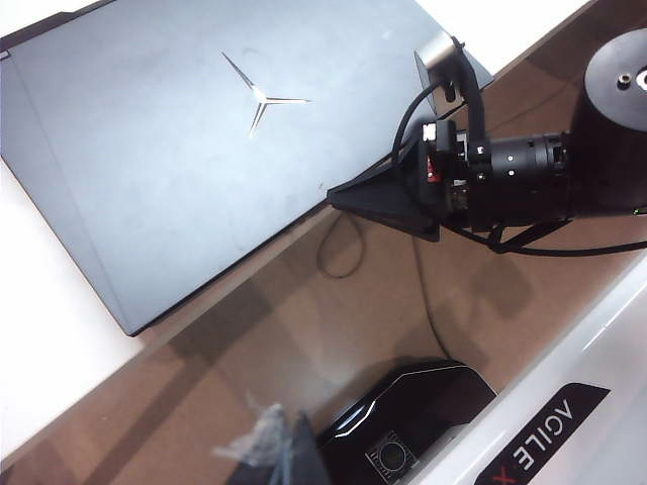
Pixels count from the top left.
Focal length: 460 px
- Left of the end effector or right of it, where's the lid at [181, 173]?
(A) right
(B) left
- B
- what's the forward distance to the lid at [181, 173] from the fingertips along the gripper's axis
(A) 547 millimeters
(B) 264 millimeters
- B
